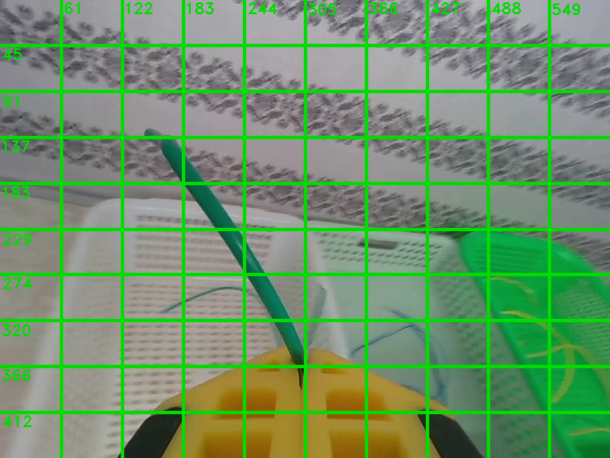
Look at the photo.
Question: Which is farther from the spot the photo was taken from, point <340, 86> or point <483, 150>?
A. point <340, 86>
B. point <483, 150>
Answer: B

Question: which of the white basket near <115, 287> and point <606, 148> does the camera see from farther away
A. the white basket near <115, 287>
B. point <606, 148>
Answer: B

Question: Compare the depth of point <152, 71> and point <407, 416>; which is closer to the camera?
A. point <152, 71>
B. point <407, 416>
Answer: B

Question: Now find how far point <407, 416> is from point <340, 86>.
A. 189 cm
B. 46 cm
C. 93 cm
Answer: B

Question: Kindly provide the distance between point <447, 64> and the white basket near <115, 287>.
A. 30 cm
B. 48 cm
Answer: B

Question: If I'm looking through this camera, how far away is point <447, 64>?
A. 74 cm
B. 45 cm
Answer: B

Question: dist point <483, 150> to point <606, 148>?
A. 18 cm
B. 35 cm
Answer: A

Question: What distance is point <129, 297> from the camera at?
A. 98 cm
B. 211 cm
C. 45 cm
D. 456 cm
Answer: C

